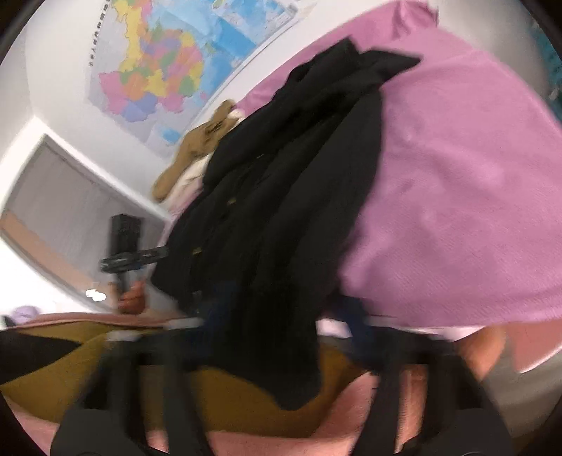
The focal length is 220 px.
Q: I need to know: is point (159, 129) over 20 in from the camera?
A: Yes
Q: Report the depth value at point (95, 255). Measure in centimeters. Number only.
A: 112.7
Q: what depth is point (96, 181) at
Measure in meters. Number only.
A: 1.207
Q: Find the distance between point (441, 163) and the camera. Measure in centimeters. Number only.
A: 10.7
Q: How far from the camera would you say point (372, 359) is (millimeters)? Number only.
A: 62
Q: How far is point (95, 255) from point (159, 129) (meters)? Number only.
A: 1.075
